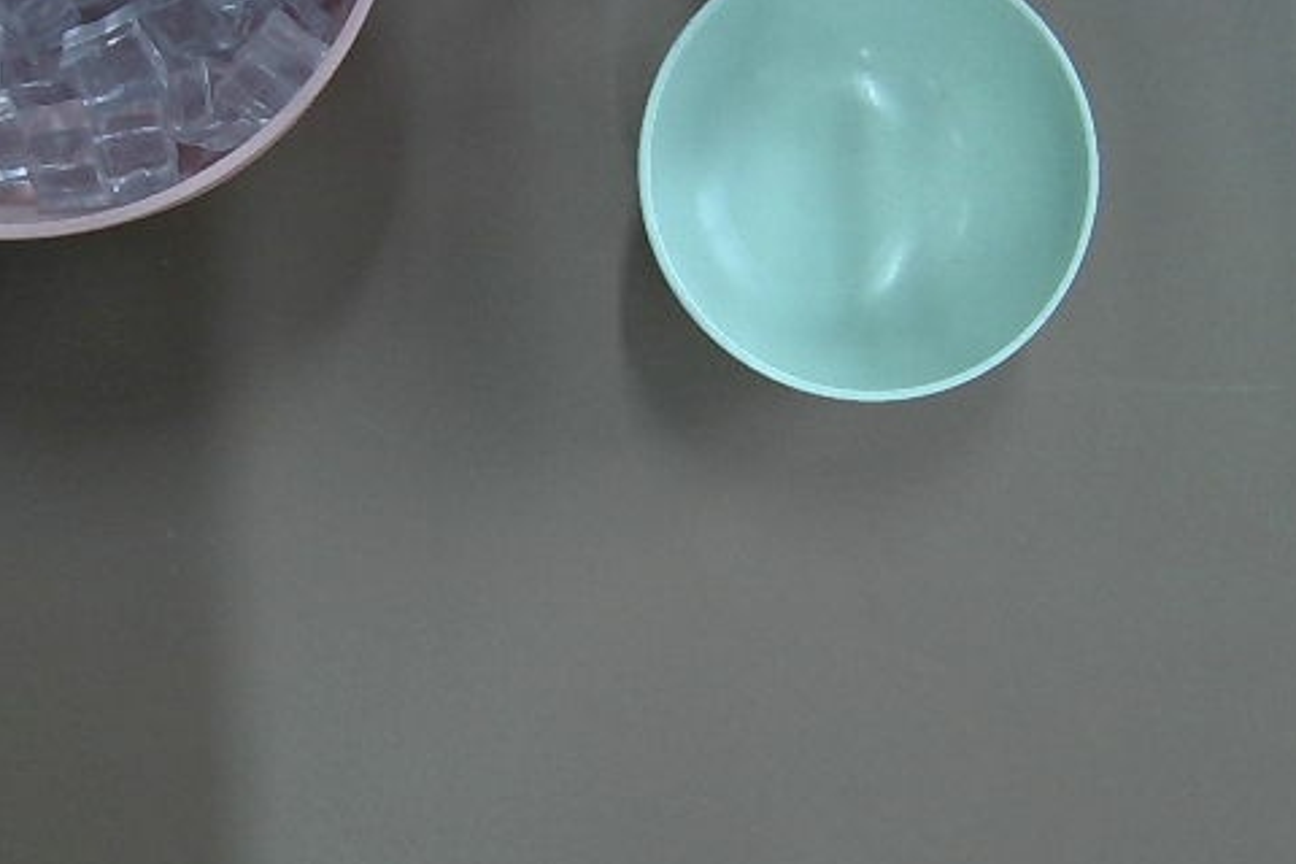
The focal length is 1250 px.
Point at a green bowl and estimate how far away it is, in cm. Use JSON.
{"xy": [868, 157], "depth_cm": 41.2}
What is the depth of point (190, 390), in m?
0.405
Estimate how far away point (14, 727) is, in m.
0.398
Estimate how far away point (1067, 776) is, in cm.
41.6
